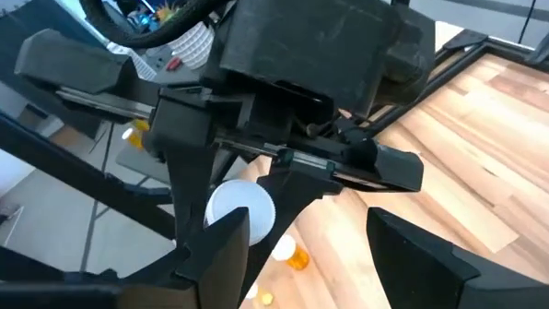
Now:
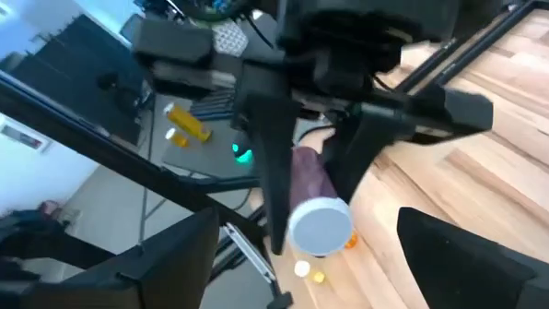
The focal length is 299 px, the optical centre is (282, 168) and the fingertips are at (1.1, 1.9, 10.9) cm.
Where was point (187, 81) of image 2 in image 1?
[99, 107]
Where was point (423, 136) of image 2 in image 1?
[360, 185]
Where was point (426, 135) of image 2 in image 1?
[363, 184]
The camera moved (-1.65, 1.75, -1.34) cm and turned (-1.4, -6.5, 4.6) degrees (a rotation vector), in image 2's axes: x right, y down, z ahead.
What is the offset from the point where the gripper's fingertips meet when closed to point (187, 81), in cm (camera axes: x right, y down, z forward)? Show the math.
Same point in image 1: (99, 107)
Lens distortion: small
With the camera's turn undone = (99, 107) rotated by (1.4, 6.5, -4.6) degrees = (138, 116)
Shift in x = 138 - 187 = -49 px
Pixels from centre = 138 - 282 = -144 px
Depth = (focal length × move right - pixels from centre × move ahead) / shift = (299 × (-1.65) - (-144) × (-1.34)) / (-49) = (-493.35 - 192.96) / (-49) = -686.31 / (-49) = 14.0 cm
Right of the camera = (x - centre x) × depth / focal length = (187 - 282) × 14.0 / 299 = -4.4 cm
Down from the camera = (y - centre y) × depth / focal length = (81 - 168) × 14.0 / 299 = -4.1 cm
Offset = (right, down, depth) - fingertips = (-4.4, -4.1, 14.0) - (1.1, 1.9, 10.9) = (-5.5, -6.0, 3.1) cm
Would closing now pinch that exact spot? no
